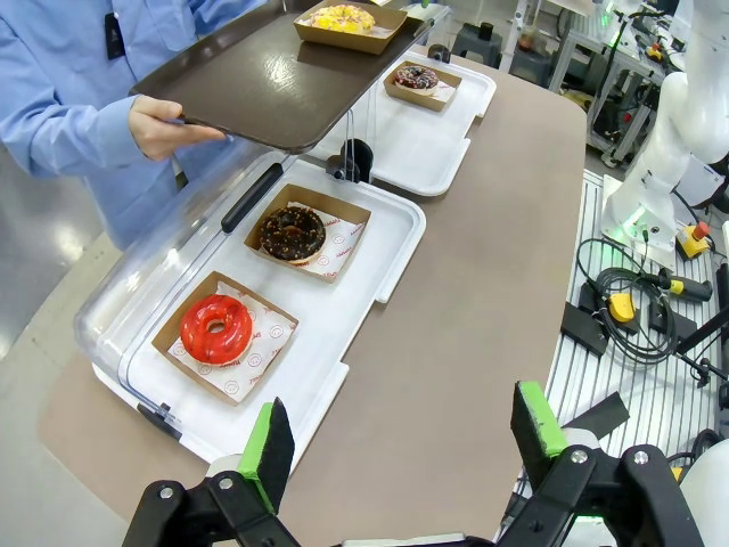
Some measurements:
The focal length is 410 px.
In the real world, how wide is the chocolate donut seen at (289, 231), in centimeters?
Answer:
9.5cm.
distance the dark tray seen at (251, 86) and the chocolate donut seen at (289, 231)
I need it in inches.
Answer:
8.2in.
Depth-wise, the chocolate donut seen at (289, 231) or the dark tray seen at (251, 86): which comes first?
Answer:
The dark tray.
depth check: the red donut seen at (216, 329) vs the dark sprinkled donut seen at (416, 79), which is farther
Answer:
The dark sprinkled donut.
